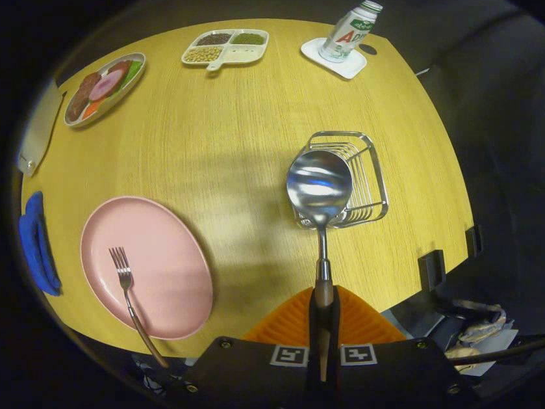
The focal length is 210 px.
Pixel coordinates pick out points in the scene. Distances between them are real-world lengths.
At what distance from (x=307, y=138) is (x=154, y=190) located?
0.776 ft

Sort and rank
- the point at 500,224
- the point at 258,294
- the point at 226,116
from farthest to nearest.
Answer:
the point at 500,224
the point at 226,116
the point at 258,294

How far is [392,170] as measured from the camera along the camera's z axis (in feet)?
1.006

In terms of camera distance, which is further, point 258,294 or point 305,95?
point 305,95

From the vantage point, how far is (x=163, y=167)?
0.853 feet

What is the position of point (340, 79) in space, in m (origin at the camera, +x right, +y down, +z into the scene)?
(0.117, -0.291, 0.332)

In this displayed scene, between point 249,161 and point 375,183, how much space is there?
19.4cm

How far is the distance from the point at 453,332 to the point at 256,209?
1210 mm

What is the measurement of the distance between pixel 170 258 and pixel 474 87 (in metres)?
0.879

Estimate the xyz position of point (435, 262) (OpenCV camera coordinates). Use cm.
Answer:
(28.2, 12.5, 27.6)

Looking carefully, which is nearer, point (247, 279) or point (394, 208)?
point (247, 279)

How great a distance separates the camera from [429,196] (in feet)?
1.015

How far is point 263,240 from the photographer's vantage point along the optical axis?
26.4cm

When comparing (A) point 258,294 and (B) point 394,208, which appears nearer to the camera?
(A) point 258,294

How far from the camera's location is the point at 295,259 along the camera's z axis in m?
0.265

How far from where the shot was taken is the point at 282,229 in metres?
0.269

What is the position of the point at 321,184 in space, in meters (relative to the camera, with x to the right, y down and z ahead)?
(0.030, -0.014, 0.128)

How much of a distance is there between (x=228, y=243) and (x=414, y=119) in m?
0.452

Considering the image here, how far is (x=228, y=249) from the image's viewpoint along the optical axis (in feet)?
0.838

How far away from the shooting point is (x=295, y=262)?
0.868ft

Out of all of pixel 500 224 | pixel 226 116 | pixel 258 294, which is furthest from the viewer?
pixel 500 224

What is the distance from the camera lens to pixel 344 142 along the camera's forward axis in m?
0.300

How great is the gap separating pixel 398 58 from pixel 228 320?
0.800m
